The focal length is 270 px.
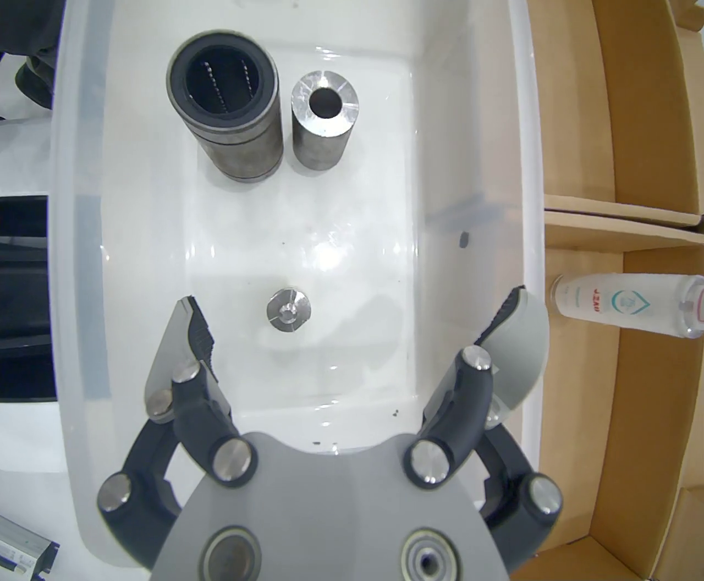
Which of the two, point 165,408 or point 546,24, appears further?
point 546,24

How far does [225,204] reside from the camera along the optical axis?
18.7 centimetres

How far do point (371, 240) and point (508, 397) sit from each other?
5.66 inches

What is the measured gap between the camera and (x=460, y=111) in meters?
0.156

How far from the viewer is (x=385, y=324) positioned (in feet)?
0.683

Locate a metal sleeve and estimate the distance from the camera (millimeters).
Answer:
[324,123], 146 millimeters

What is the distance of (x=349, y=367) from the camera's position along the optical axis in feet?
0.673

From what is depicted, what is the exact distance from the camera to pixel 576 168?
22.9 centimetres

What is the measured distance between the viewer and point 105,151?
16.4 cm

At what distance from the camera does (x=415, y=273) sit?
21.0cm

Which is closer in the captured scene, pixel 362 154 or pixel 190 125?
pixel 190 125

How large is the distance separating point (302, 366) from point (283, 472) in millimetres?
147

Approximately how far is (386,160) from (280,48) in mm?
114

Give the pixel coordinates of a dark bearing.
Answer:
(229, 109)

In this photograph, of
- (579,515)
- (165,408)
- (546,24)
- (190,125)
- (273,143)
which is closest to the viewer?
(165,408)

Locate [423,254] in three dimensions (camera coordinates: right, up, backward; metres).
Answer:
(0.064, 0.019, -0.205)

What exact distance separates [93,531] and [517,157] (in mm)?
234

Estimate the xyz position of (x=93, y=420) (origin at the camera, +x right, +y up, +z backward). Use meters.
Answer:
(-0.095, -0.054, -0.094)

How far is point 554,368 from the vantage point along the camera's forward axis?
230 millimetres
